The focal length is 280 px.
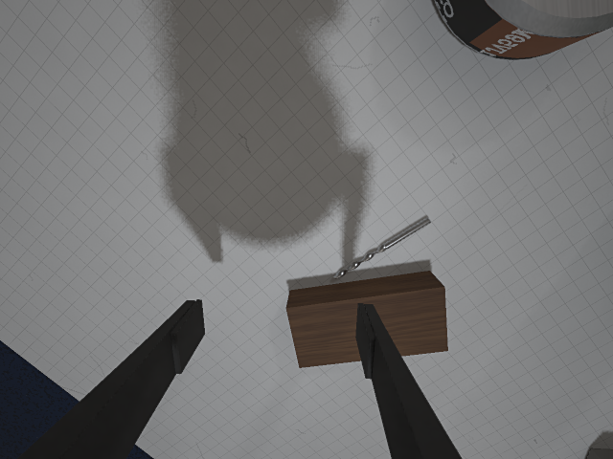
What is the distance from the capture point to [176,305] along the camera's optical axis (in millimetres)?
171

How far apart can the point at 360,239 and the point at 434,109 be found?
7.4 cm

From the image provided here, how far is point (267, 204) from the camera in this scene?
0.151m

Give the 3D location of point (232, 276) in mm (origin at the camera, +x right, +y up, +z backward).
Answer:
(-44, -28, -164)

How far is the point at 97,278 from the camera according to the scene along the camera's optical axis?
0.168 metres

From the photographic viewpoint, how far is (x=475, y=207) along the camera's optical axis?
0.482ft

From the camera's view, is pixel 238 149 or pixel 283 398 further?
pixel 283 398

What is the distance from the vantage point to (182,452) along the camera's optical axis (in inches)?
8.07

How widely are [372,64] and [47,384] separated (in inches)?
62.81

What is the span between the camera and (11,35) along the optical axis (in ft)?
0.439

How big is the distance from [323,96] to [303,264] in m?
0.089

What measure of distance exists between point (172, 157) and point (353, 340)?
137 mm

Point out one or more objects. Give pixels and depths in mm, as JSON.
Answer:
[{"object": "block", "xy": [395, 303], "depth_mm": 142}]

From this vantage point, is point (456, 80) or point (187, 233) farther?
point (187, 233)

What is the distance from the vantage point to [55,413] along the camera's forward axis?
1144 millimetres

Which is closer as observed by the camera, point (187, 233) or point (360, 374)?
point (187, 233)

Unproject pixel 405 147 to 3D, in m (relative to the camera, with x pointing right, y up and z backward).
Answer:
(0.050, 0.041, -0.140)

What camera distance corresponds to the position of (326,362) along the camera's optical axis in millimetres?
154
